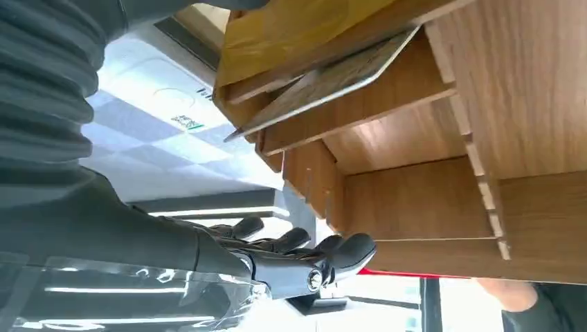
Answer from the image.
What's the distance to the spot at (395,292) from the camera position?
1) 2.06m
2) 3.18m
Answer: 2) 3.18m
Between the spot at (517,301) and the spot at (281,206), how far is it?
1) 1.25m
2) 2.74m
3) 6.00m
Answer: 2) 2.74m
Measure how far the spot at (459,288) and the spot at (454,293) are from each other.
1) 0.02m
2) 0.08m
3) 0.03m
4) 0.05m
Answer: 2) 0.08m
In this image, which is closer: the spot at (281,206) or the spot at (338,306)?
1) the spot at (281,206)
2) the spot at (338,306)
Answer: 2) the spot at (338,306)
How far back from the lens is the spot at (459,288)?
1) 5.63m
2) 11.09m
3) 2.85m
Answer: 3) 2.85m
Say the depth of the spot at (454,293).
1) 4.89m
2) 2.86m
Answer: 2) 2.86m
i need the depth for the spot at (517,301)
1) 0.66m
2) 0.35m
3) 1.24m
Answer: 1) 0.66m
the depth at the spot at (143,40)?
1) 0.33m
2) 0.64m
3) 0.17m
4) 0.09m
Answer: 3) 0.17m
